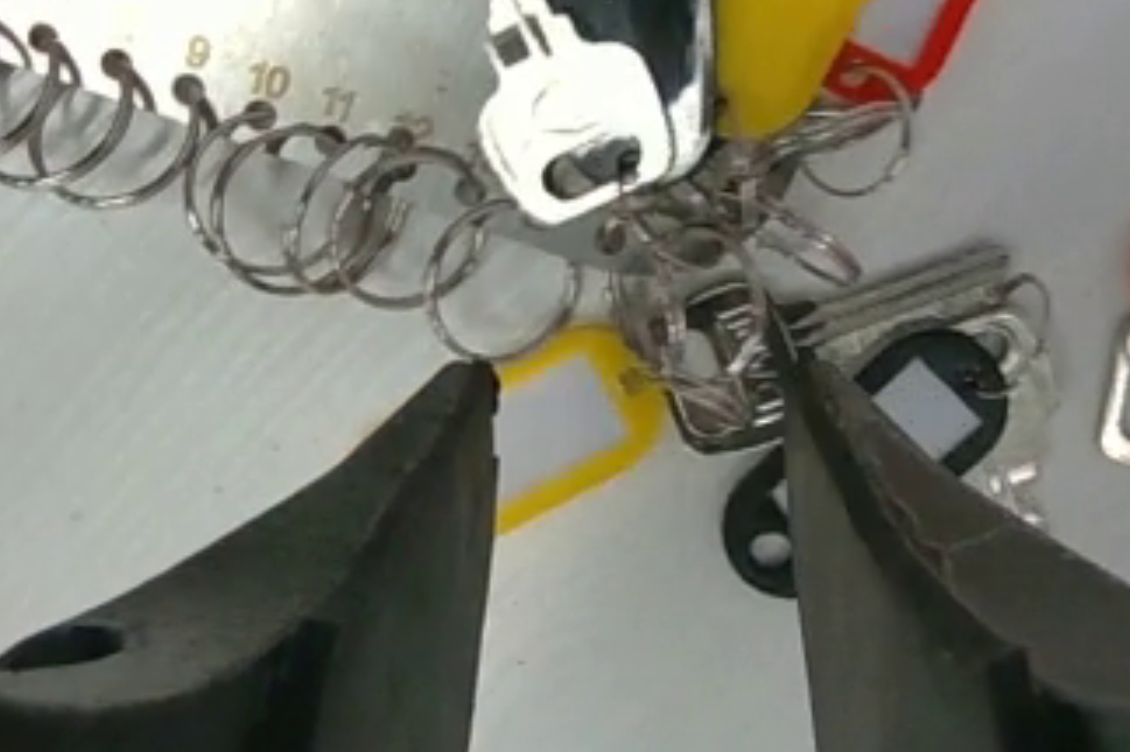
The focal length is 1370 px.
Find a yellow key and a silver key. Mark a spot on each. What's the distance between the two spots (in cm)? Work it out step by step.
Yellow key: at (582, 417), depth ≈ 19.7 cm
Silver key: at (575, 131), depth ≈ 18.5 cm
Difference in the image plane ≈ 4.0 cm
Depth difference = 19.7 − 18.5 = 1.2 cm
Distance = √(difference in the image plane² + depth difference²) = √(4.0² + 1.2²) = 4.2 cm
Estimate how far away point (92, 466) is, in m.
0.196
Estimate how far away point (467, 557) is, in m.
0.121
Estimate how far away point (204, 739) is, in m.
0.053
